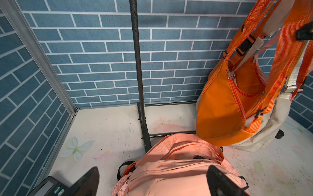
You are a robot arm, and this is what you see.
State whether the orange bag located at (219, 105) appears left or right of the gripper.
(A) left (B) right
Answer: B
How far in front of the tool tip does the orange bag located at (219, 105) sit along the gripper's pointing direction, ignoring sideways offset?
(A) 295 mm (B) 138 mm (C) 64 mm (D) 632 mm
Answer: A
